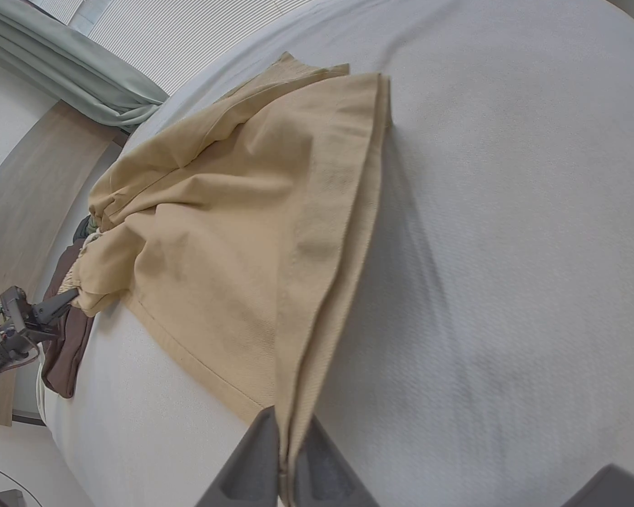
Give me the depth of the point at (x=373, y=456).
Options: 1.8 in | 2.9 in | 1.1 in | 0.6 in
2.9 in
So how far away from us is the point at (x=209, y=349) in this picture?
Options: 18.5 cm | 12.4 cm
12.4 cm
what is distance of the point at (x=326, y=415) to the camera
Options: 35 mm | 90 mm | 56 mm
90 mm
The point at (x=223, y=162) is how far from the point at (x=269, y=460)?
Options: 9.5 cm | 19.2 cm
19.2 cm
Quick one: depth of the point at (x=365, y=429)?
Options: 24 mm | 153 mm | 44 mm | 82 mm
82 mm
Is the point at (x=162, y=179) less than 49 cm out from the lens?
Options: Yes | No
Yes
